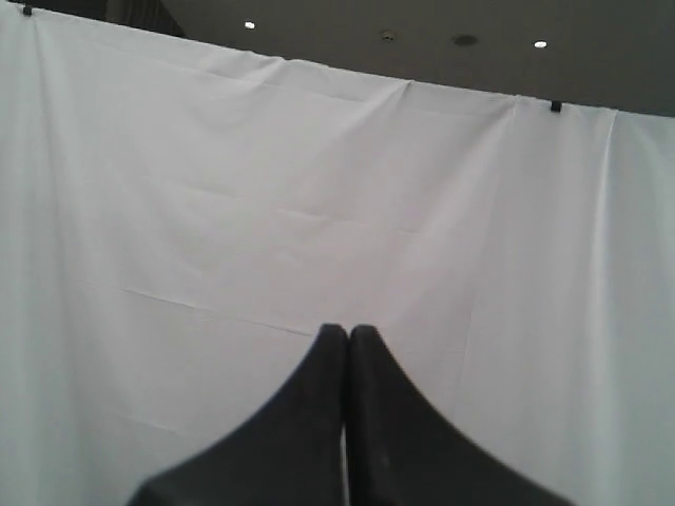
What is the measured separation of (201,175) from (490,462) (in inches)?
47.53

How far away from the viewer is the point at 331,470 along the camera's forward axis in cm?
6.2

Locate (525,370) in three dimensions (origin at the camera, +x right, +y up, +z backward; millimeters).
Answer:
(391, -286, -1081)

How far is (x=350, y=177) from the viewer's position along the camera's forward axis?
1.20m

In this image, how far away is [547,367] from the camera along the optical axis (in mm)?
1078

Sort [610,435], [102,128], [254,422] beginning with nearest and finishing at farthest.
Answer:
1. [254,422]
2. [610,435]
3. [102,128]

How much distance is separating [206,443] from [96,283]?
42.8cm

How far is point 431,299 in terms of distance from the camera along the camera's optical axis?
112.8 centimetres

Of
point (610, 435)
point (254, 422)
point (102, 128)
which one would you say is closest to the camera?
point (254, 422)

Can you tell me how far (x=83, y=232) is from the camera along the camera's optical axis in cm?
118.8

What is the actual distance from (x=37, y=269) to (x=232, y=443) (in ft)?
4.18

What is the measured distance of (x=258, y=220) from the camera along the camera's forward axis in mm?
1188

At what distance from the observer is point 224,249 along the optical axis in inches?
46.43

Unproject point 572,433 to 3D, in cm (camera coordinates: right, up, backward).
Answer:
(47.2, -40.4, -105.0)

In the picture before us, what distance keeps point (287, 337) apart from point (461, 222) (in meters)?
0.46

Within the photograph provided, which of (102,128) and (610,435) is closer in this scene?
(610,435)

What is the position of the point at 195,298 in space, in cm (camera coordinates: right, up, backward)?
(-31.4, -14.9, -116.3)

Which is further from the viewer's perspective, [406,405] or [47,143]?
[47,143]

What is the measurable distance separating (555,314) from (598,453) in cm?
27.7

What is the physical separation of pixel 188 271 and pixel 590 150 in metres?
0.94

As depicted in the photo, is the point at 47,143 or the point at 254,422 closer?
the point at 254,422

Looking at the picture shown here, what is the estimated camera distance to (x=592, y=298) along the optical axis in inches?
43.09

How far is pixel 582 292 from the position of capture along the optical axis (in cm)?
110.4
